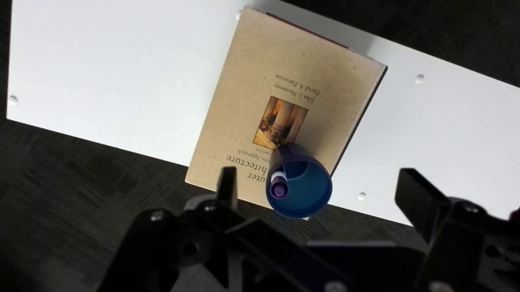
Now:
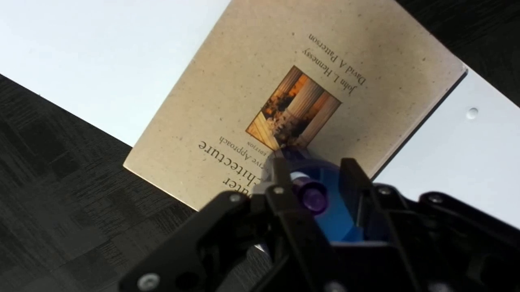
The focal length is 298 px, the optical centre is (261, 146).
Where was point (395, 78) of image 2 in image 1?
[339, 85]
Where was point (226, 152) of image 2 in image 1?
[244, 158]
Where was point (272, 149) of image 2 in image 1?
[272, 149]
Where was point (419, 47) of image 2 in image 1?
[349, 62]
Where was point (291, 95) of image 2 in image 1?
[274, 113]
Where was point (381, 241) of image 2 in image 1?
on the gripper
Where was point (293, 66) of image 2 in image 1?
[271, 96]
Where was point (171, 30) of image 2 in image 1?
[188, 83]
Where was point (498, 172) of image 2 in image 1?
[453, 115]
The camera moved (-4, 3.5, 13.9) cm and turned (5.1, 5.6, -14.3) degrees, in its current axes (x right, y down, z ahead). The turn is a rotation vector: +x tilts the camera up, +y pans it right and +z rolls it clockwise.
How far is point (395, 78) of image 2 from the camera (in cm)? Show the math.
In image 1: (339, 85)
Lens distortion: small
Corrected for the turn = (339, 85) rotated by (-5.1, -5.6, 14.3) degrees = (317, 130)
Shift in x = 317 − 395 = -78 px
Pixels from centre = 317 − 261 = 56 px
Depth = (focal length × move right − pixels from centre × move ahead) ÷ shift = (298 × (-4) − 56 × 13.9) ÷ (-78) = (-1192 − 778.4) ÷ (-78) = -1970.4 ÷ (-78) = 25.3 cm
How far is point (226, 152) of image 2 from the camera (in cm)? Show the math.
In image 1: (244, 158)
Lens distortion: small
Corrected for the turn = (244, 158) rotated by (-5.1, -5.6, 14.3) degrees = (209, 176)
Shift in y = 176 − 152 = 24 px
Pixels from centre = 176 − 146 = 30 px
Depth = (focal length × move down − pixels from centre × move ahead) ÷ shift = (298 × 3.5 − 30 × 13.9) ÷ 24 = (1043 − 417) ÷ 24 = 626 ÷ 24 = 26.1 cm
